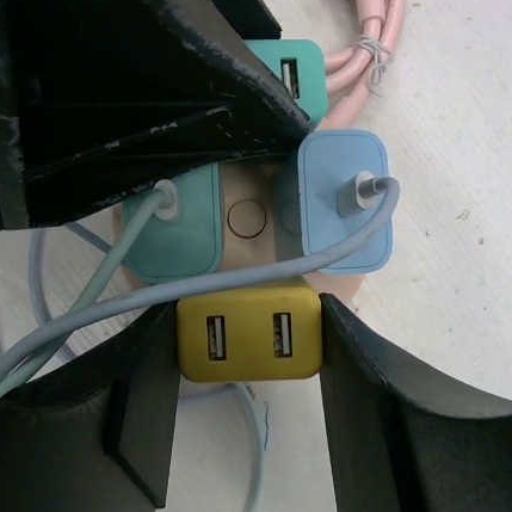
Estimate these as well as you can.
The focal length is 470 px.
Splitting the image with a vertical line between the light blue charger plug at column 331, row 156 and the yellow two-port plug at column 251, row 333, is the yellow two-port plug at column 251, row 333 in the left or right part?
Left
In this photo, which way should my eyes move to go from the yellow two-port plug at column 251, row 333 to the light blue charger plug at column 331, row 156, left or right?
Right
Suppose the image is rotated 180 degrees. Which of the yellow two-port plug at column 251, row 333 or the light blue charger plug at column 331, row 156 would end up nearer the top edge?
The yellow two-port plug
